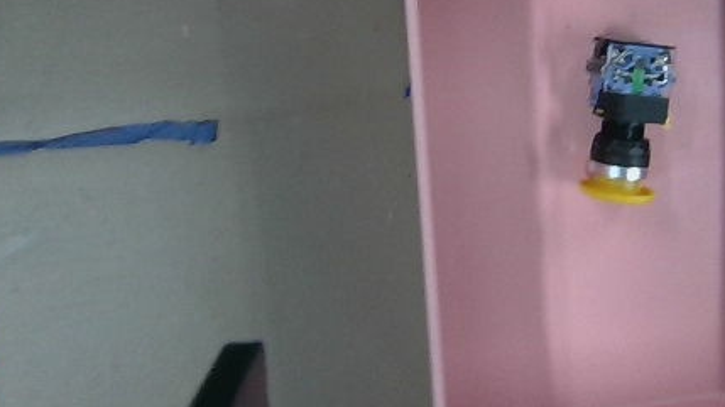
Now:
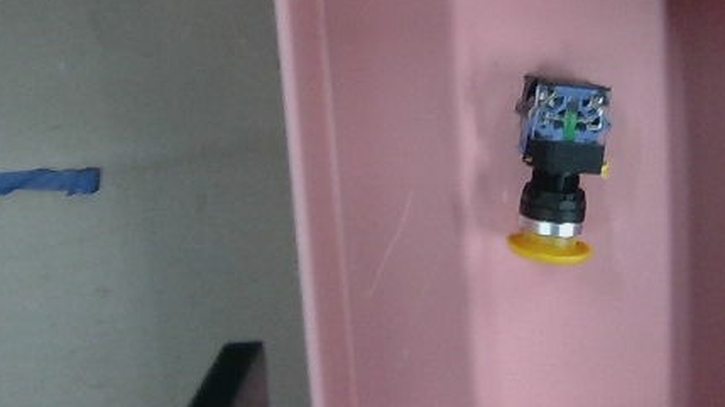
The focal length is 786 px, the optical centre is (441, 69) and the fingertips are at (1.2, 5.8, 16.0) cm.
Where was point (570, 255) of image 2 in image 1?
[637, 196]
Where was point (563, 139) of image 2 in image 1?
[632, 92]
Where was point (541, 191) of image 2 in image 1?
[611, 139]
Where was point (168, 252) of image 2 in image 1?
[275, 196]
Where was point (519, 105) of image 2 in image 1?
[590, 64]
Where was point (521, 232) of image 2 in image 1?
[590, 177]
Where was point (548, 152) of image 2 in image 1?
[618, 104]
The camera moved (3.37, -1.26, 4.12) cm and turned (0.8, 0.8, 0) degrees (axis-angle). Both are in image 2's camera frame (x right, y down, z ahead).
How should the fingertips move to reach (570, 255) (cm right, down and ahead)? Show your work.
In image 1: (637, 196)
Lens distortion: small
With the camera's turn undone = (637, 196) rotated by (-0.8, -0.8, 0) degrees = (626, 207)
Shift in x = 626 - 570 = 56 px
Pixels from centre = 626 - 441 = 185 px
Depth = (focal length × move right - pixels from centre × move ahead) / shift = (786 × 3.37 - 185 × 4.12) / 56 = (2648.82 - 762.2) / 56 = 1886.62 / 56 = 33.7 cm
Right of the camera = (x - centre x) × depth / focal length = (570 - 441) × 33.7 / 786 = 5.5 cm
Down from the camera = (y - centre y) × depth / focal length = (255 - 69) × 33.7 / 786 = 8.0 cm
Offset = (right, down, depth) - fingertips = (5.5, 8.0, 33.7) - (1.2, 5.8, 16.0) = (4.3, 2.2, 17.7) cm
Between the fingers? no
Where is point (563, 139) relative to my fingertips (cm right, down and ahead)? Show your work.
In image 1: (632, 92)
Lens distortion: small
With the camera's turn undone = (632, 92) rotated by (-0.8, -0.8, 0) degrees = (621, 103)
Shift in x = 621 - 563 = 58 px
Pixels from centre = 621 - 441 = 180 px
Depth = (focal length × move right - pixels from centre × move ahead) / shift = (786 × 3.37 - 180 × 4.12) / 58 = (2648.82 - 741.6) / 58 = 1907.22 / 58 = 32.9 cm
Right of the camera = (x - centre x) × depth / focal length = (563 - 441) × 32.9 / 786 = 5.1 cm
Down from the camera = (y - centre y) × depth / focal length = (139 - 69) × 32.9 / 786 = 2.9 cm
Offset = (right, down, depth) - fingertips = (5.1, 2.9, 32.9) - (1.2, 5.8, 16.0) = (3.9, -2.9, 16.9) cm
Between the fingers? no
